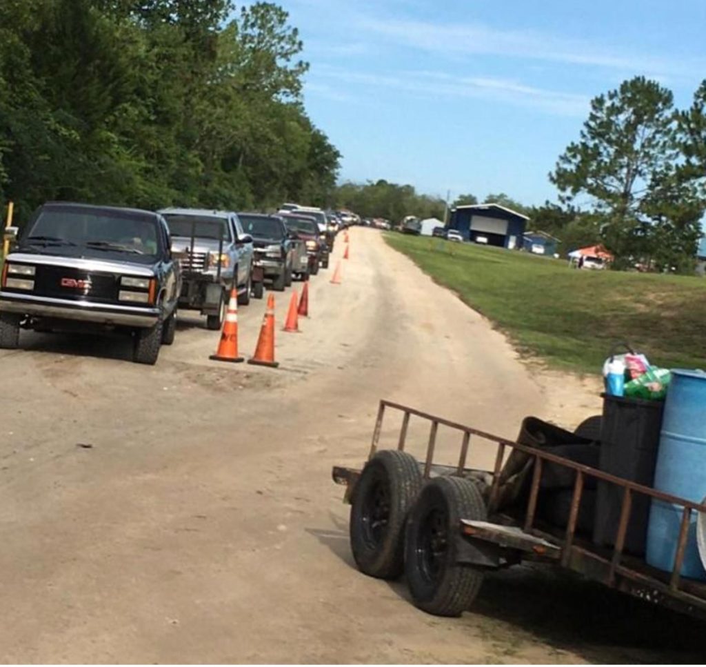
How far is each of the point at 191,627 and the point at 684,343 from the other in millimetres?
24433

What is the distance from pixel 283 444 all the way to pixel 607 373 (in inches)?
217

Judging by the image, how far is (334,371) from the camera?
17.4m

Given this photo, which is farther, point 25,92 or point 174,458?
point 25,92

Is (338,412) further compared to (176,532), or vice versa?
(338,412)

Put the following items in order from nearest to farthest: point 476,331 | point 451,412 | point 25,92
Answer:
point 451,412
point 476,331
point 25,92

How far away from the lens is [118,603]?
636cm

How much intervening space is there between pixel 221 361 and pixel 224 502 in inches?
299

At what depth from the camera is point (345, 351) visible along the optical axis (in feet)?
65.7

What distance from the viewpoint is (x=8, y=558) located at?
23.1ft

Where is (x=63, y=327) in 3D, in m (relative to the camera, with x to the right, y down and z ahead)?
(-3.50, -0.07, 15.34)

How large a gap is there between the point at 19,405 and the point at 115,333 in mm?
4105

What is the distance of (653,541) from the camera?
595 cm

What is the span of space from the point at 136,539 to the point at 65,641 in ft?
6.78

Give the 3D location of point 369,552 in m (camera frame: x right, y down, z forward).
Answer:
(0.10, 1.31, 7.61)

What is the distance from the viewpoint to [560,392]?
18281 millimetres

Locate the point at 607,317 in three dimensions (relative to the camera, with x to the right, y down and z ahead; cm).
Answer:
(696, -43, 3475)

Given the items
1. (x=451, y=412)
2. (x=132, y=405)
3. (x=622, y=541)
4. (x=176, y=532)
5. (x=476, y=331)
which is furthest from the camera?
(x=476, y=331)

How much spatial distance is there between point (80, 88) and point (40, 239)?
2754 cm

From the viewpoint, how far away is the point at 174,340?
18406 millimetres

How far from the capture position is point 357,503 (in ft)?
26.2

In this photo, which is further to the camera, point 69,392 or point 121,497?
point 69,392

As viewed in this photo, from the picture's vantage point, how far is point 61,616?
6.06 m
